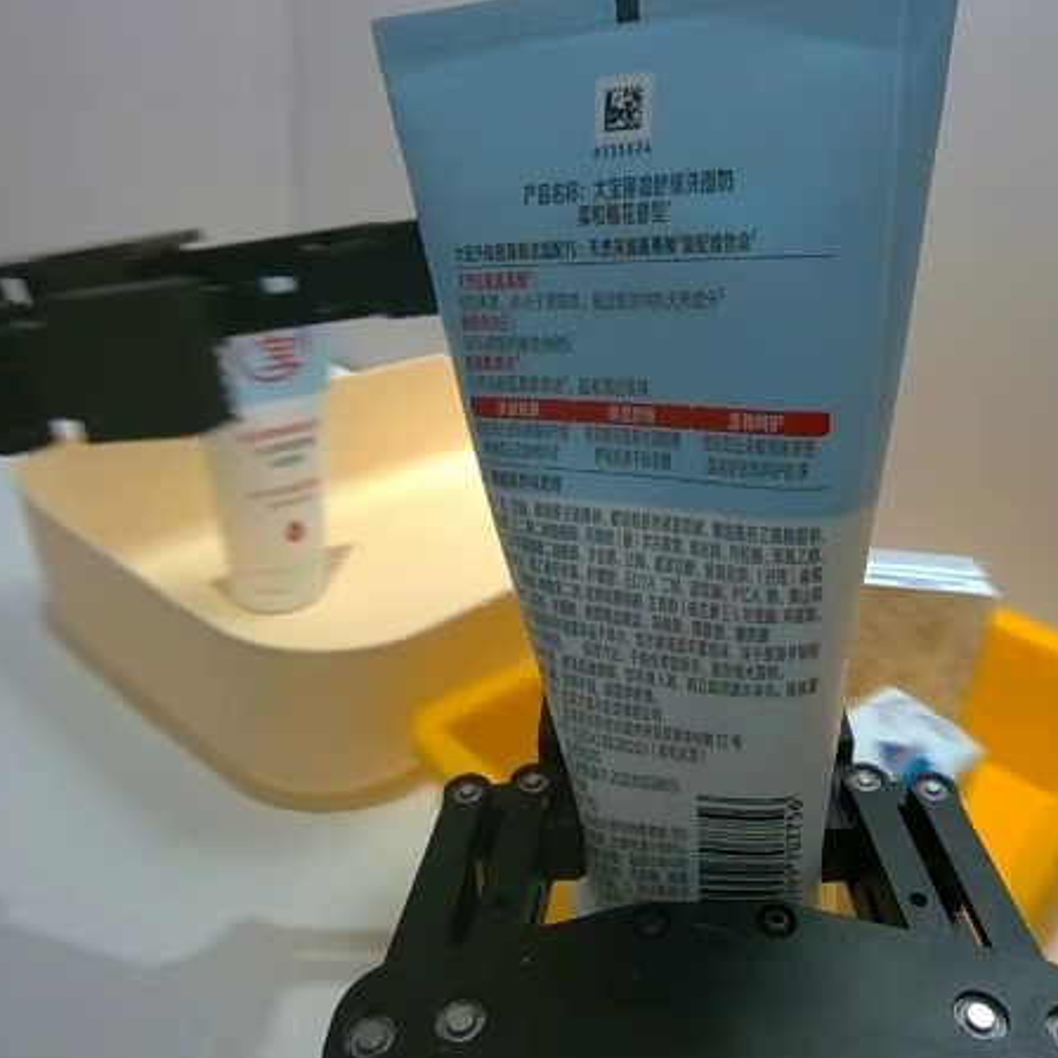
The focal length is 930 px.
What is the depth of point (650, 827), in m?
0.14
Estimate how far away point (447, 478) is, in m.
0.64
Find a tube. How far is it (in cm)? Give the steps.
Pixel: (263, 454)
Edges: (211, 471), (322, 471)
Apparent span = 322 - 211 = 111 px
Actual span ≈ 5.0 cm
Depth = focal length × actual span / apparent span = 930 × 5.0 / 111 = 41.9 cm
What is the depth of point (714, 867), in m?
0.14
